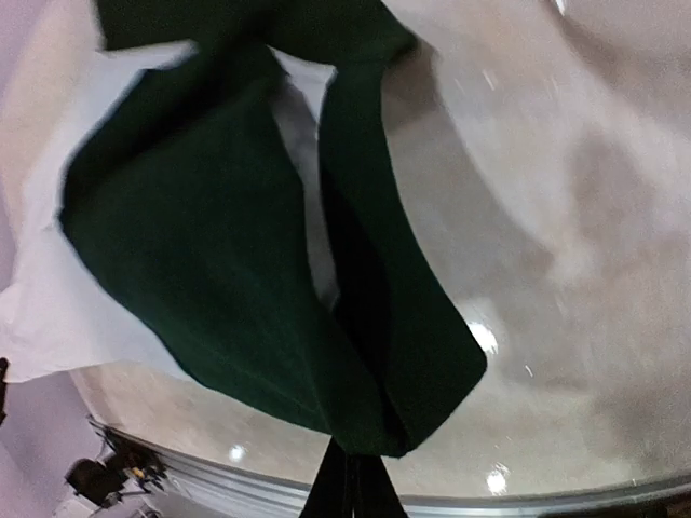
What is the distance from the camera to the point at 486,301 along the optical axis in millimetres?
219

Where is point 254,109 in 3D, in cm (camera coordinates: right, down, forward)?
(-6.1, -9.7, 22.3)

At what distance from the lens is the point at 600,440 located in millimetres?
209

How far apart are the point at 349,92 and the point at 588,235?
166 mm

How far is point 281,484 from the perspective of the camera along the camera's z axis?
38.2cm

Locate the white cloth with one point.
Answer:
[54,312]

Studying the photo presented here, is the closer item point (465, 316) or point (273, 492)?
point (465, 316)

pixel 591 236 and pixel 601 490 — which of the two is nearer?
pixel 591 236

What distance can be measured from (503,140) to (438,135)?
0.04 metres

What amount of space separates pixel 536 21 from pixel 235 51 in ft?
0.63

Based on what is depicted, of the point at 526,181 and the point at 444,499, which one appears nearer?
the point at 526,181

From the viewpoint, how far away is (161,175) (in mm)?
238

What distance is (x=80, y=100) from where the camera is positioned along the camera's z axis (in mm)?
328

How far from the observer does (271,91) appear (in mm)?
224

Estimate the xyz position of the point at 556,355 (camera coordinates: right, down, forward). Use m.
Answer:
(0.137, 0.064, 0.208)

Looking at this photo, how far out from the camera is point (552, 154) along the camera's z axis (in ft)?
0.58

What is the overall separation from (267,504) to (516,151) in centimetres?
50.4

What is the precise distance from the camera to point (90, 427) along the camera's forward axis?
67.5cm
